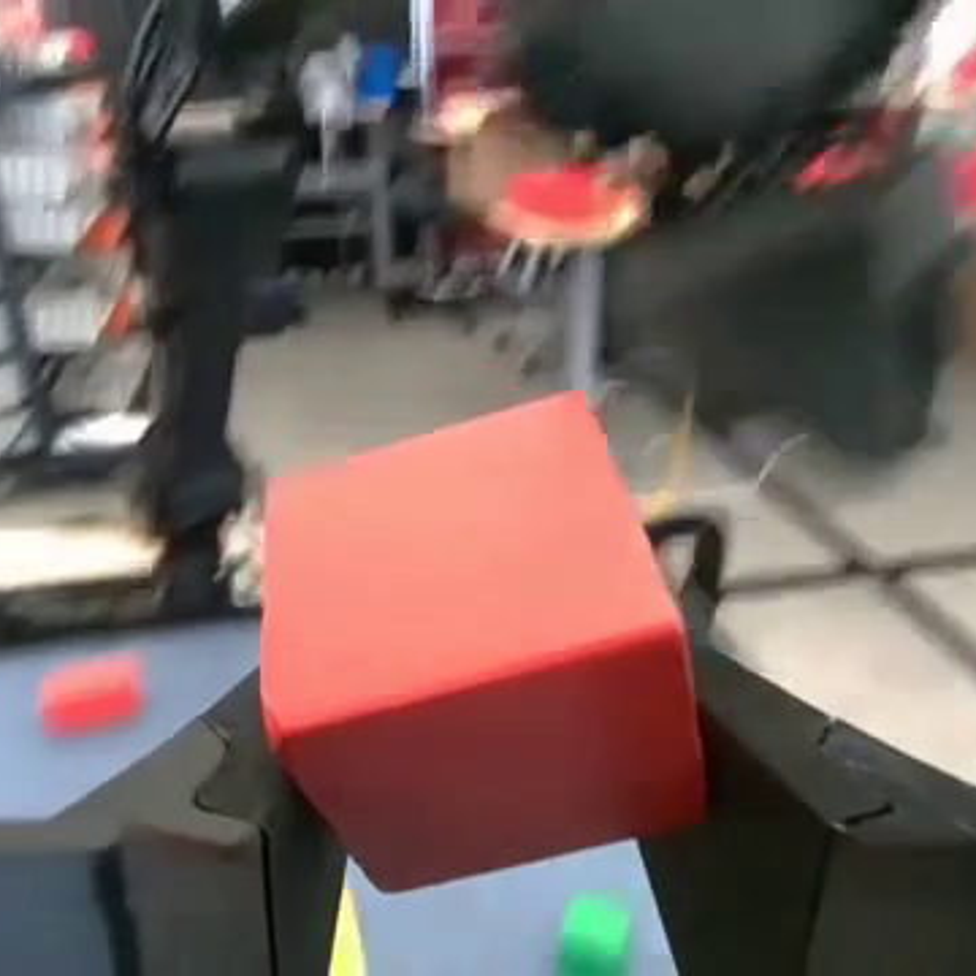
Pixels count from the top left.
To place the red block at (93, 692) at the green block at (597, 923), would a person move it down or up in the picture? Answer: Down
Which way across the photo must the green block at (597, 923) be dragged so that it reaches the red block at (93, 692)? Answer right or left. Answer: Left
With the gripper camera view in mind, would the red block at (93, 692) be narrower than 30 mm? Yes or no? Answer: No
